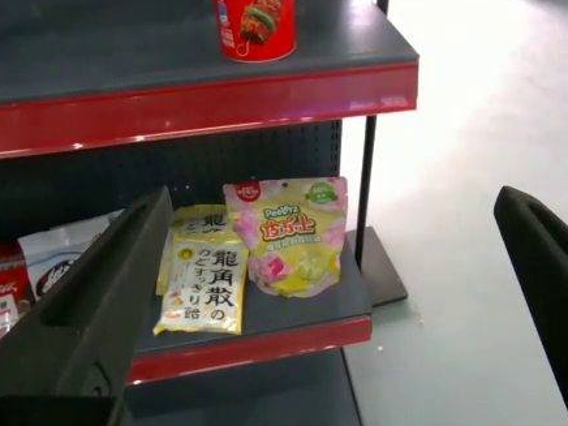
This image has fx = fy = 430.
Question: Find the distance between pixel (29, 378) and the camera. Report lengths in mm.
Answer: ~67 mm.

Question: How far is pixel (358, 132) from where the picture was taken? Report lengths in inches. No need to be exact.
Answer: ~75 in.

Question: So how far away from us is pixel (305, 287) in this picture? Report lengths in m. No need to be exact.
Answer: ~0.70 m.

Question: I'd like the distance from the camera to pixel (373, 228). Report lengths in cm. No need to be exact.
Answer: ~155 cm.

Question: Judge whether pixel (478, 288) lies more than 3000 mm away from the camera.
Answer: No.

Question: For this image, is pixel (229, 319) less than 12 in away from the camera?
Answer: No.

